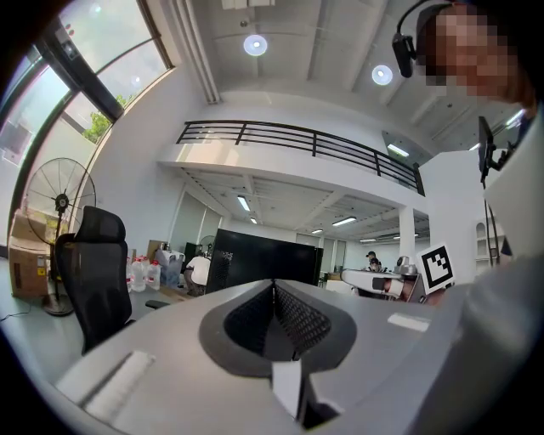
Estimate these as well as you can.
Question: ok so the big black cabinet at pixel (263,260) and the railed balcony at pixel (297,140), which one is further away from the camera in this shot
Answer: The railed balcony is more distant.

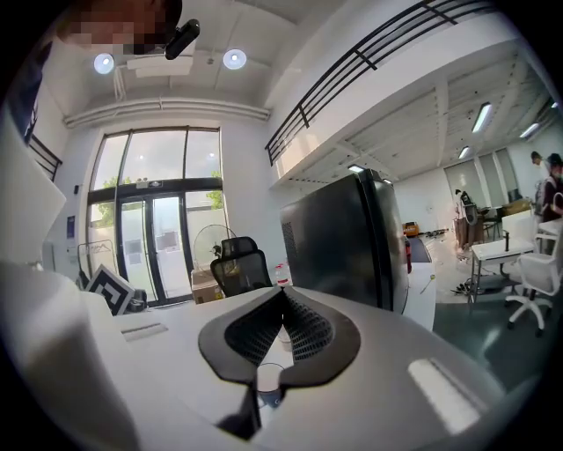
Question: ok so pixel (226,275) and pixel (190,124), which one is further away from the camera in this shot
Answer: Pixel (190,124) is more distant.

